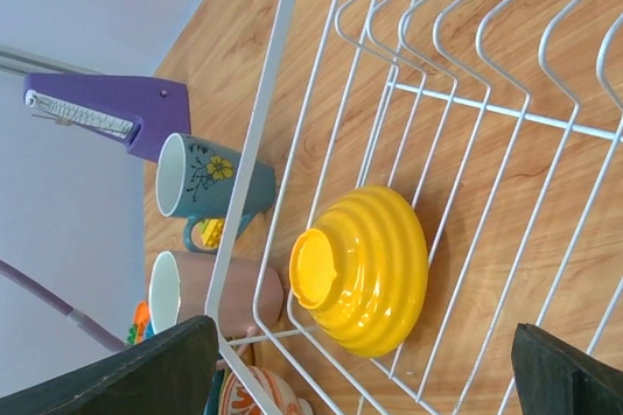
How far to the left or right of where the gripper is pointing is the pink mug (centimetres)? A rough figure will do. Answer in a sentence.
My estimate is 17 centimeters left.
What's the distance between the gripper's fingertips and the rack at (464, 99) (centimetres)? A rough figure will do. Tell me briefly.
approx 25 centimeters
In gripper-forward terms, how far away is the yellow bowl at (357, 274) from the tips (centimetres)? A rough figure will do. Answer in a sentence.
The yellow bowl is 12 centimeters ahead.
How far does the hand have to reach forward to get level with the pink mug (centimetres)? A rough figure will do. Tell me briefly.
20 centimeters in the pointing direction.
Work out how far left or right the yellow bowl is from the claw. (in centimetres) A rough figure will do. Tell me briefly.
Should be 1 centimeter left.
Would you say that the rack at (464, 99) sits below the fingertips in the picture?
No.
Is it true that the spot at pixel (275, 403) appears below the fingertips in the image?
Yes.
